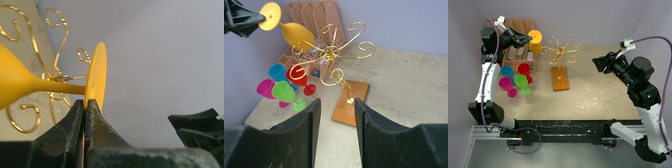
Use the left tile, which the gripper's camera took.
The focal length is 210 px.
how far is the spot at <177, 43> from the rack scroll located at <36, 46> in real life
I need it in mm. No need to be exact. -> 549 mm.
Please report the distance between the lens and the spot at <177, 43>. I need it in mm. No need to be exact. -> 820 mm.
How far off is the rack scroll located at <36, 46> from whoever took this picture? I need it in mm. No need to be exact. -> 816 mm.
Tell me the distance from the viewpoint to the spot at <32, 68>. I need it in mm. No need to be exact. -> 775 mm.
